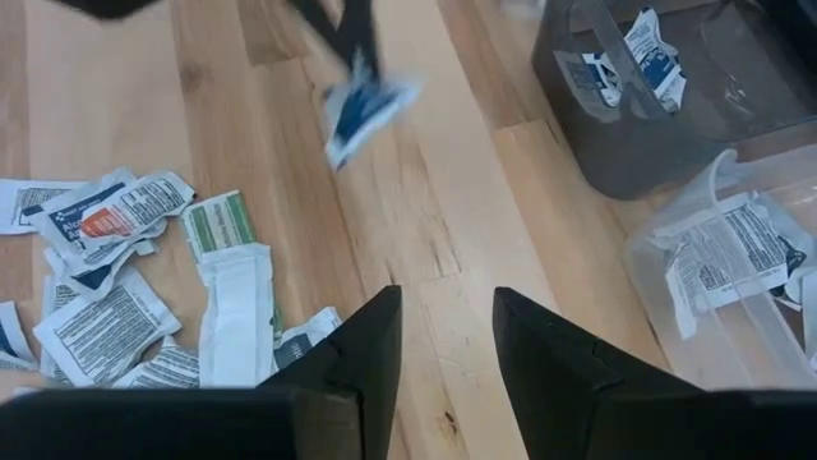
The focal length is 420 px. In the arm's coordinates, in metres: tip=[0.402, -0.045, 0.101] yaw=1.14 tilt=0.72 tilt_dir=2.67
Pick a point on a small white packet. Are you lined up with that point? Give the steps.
Small white packet: pixel (95, 334)
Where the gripper would land, going straight down: (421, 343)
Offset right in the image ≈ -0.160 m
Offset up in the image ≈ 0.001 m
Image right, in the arm's axes = (cos(yaw), sin(yaw)) = (cos(1.14), sin(1.14)) = (0.418, 0.909)
Image up, in the arm's axes = (-sin(yaw), cos(yaw)) = (-0.909, 0.418)
Move = offset right · image right + offset up · image up = -0.160 · (0.418, 0.909) + 0.001 · (-0.909, 0.418) = (-0.068, -0.145) m
Goal = tip + move = (0.402, -0.045) + (-0.068, -0.145) = (0.334, -0.190) m
Length of the move = √((-0.068)² + (-0.145)²) = 0.160 m
Lined up (within 0.02 m)? 0.160 ≥ 0.02, so no
